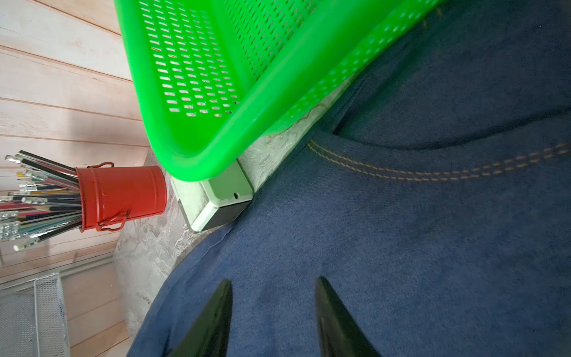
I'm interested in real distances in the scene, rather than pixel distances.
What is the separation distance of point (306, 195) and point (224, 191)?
78 mm

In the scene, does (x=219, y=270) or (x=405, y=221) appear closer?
(x=405, y=221)

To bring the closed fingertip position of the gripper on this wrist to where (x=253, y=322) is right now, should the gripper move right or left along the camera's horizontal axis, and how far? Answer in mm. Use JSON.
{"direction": "left", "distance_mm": 25}

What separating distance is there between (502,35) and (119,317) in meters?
0.997

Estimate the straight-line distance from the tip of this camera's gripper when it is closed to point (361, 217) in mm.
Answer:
82

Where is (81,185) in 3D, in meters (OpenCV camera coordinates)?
(-0.275, 0.012, 0.284)

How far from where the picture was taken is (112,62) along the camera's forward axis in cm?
29.4

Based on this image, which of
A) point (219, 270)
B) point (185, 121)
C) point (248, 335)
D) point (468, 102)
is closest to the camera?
point (468, 102)

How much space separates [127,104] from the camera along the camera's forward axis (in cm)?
35.2

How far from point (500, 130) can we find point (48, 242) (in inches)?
34.08

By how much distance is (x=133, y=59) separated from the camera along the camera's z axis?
0.532 feet

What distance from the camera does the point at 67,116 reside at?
32.4 cm

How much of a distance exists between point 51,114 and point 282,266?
411mm

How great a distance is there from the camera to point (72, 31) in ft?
0.818

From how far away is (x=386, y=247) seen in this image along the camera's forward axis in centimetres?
13.4

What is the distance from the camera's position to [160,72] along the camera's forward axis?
6.42 inches

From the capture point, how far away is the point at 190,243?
0.328m

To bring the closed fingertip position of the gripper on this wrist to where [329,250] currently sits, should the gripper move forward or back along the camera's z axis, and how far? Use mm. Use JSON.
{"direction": "forward", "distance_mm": 68}

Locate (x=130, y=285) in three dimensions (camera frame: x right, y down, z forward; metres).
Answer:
(-0.418, 0.295, 0.577)

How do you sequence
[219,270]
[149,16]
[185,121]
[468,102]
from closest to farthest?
[468,102], [185,121], [149,16], [219,270]

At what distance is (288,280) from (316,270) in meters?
0.034

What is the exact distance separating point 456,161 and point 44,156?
56.8 cm

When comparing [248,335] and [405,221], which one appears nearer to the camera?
[405,221]

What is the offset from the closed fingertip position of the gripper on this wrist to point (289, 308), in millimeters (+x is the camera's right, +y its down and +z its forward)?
(13, 65, 92)

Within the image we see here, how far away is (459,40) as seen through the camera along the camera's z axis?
0.108m

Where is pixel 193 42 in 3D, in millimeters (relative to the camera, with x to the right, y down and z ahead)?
(-80, -121, 195)

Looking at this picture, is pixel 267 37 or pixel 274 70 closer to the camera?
pixel 274 70
